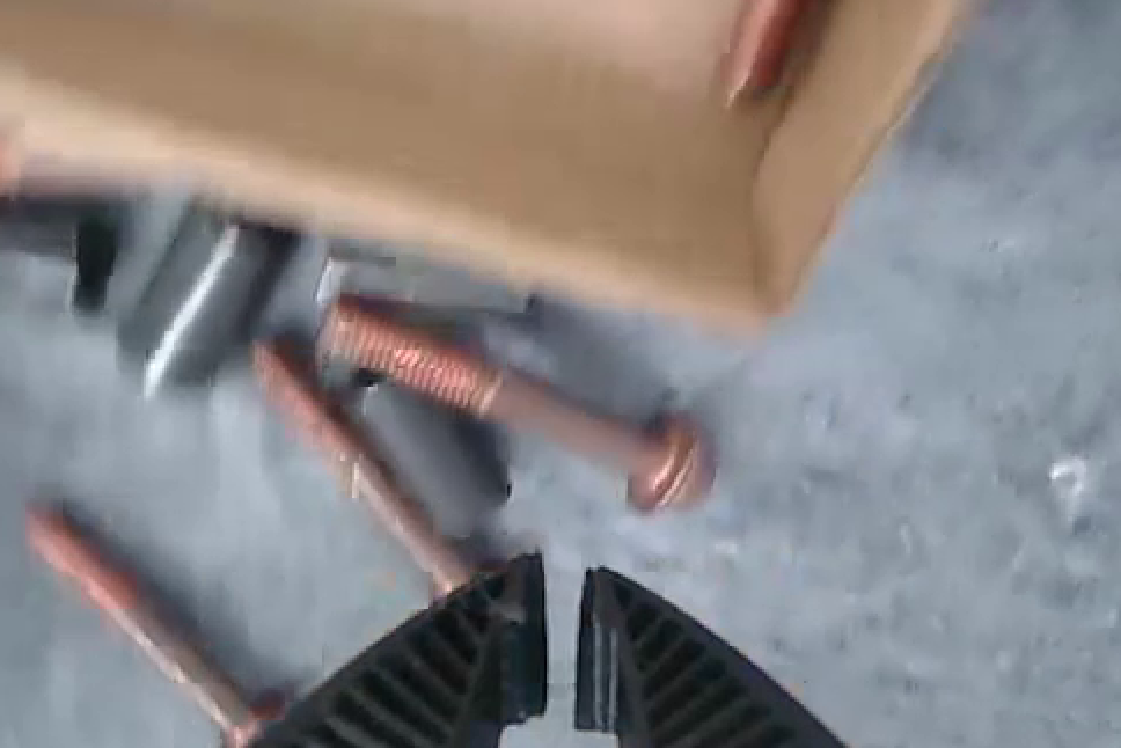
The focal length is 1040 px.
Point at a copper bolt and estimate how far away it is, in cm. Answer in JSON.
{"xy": [668, 459], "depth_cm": 18.8}
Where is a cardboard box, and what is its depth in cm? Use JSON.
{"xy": [457, 63], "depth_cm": 16.6}
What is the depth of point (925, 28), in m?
0.128
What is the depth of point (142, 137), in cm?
12.8
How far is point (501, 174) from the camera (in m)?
0.149
